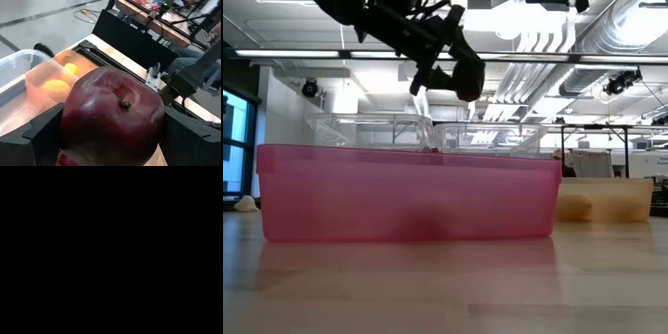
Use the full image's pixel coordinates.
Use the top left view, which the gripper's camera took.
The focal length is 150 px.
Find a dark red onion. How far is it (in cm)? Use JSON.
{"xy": [111, 116], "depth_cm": 7.5}
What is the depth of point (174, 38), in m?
1.33
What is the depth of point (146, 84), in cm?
57.4
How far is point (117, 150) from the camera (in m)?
0.07
